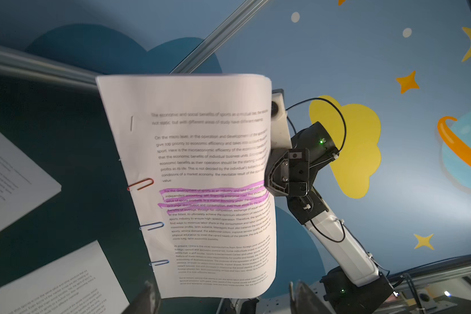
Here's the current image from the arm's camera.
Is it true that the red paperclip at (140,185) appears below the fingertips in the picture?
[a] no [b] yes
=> [a]
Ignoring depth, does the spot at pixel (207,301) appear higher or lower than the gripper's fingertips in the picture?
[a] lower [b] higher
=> [a]
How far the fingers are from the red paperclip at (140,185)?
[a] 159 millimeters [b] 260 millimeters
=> [a]
